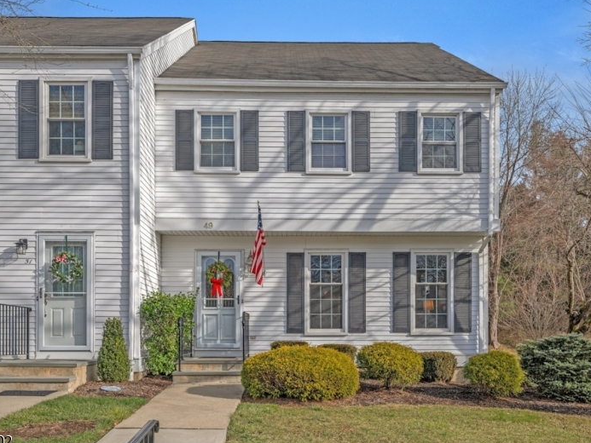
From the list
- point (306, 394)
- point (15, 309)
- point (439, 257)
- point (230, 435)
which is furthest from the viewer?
point (439, 257)

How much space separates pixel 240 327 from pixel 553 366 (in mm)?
5973

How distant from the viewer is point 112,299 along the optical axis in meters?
11.9

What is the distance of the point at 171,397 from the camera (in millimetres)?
10028

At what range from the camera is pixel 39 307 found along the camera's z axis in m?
11.8

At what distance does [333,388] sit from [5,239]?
20.4 ft

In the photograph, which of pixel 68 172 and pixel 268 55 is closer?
pixel 68 172

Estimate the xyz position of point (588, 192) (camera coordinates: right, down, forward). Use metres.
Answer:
(6.06, -0.61, 14.53)

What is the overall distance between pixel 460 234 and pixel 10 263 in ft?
27.4

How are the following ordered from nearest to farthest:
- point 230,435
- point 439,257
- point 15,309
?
point 230,435
point 15,309
point 439,257

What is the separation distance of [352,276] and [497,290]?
9203 millimetres

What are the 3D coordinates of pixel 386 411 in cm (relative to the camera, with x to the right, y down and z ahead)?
(117, 244, 901)

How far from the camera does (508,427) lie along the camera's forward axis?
8353mm

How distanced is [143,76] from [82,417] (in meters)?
6.48

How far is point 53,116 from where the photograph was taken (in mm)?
12045

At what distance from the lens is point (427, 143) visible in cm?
1375

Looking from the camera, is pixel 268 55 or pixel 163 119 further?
pixel 268 55

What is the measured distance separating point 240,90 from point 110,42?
8.57 ft

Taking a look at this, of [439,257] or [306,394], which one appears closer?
[306,394]

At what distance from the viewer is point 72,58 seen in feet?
39.1

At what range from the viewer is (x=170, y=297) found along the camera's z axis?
12.7 metres

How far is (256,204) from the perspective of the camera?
13478 mm

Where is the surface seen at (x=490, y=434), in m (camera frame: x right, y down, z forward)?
(2.22, 2.42, 7.96)
